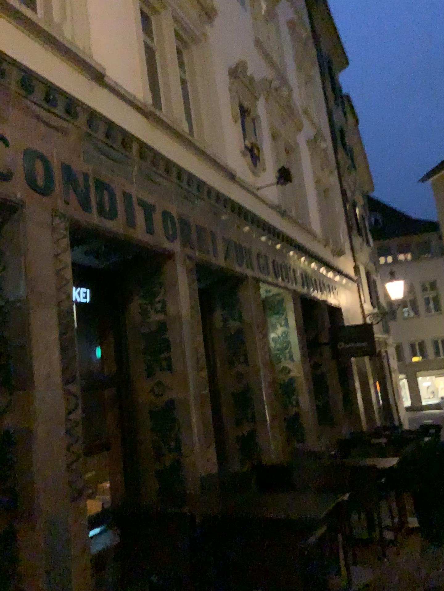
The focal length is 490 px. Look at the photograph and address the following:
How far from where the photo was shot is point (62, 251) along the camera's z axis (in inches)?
132

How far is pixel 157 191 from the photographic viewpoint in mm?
4574

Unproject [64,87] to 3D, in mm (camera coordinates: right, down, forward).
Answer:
(-1166, -1506, 3658)

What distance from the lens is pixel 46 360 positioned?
3008 millimetres

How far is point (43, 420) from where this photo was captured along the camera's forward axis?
293 cm

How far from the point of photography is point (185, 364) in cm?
456

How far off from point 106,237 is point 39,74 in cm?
125

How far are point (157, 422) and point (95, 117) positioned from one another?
2.68m

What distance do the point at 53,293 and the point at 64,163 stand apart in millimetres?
993

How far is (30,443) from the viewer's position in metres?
2.87

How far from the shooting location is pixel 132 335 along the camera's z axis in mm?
4648

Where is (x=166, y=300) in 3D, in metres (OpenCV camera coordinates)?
(-0.51, 0.10, 4.57)

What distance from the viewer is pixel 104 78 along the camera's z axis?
409 centimetres

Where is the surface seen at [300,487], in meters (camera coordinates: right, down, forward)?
(0.70, 1.74, 4.30)

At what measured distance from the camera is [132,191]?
424 cm

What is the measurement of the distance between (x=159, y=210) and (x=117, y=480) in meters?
2.56
